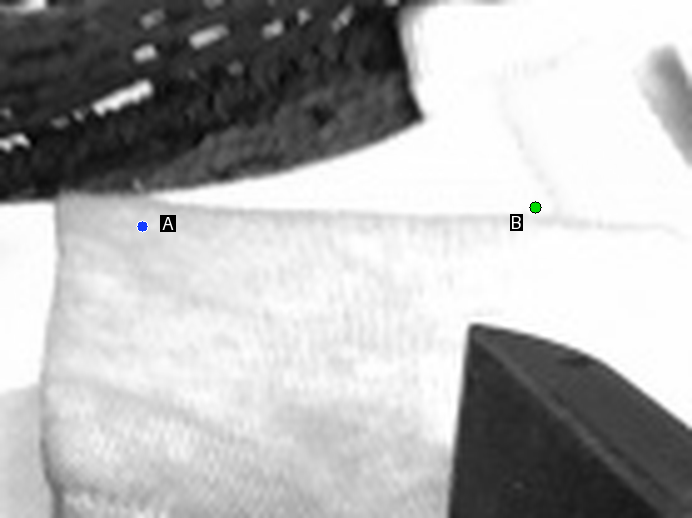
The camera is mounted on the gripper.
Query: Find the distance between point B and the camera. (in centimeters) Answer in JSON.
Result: {"estimate_cm": 18.9}
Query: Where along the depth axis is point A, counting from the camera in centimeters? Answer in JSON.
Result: {"estimate_cm": 13.3}
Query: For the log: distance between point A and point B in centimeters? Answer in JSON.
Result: {"estimate_cm": 7.8}
